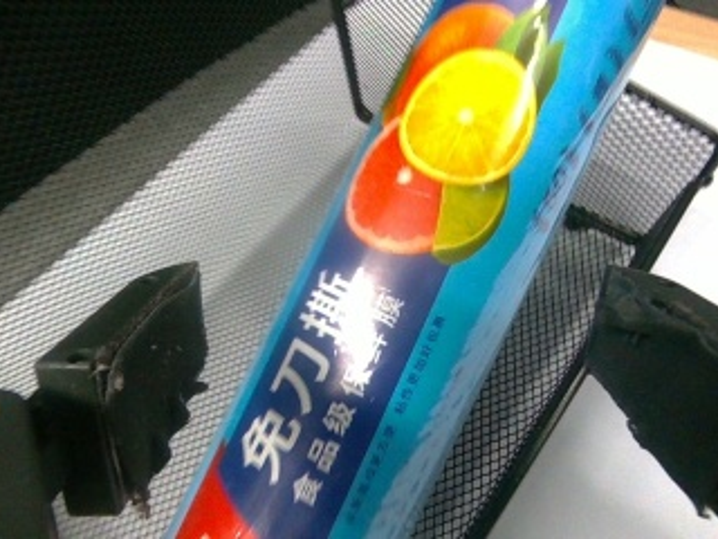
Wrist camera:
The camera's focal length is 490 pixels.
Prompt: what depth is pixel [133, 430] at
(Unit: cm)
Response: 6.9

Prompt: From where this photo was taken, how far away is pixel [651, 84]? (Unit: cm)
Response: 26.9

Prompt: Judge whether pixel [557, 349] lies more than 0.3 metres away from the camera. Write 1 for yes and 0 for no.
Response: 0

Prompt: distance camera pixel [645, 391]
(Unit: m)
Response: 0.083

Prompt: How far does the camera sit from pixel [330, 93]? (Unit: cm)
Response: 29.3

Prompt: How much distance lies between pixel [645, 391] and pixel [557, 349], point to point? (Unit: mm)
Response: 130

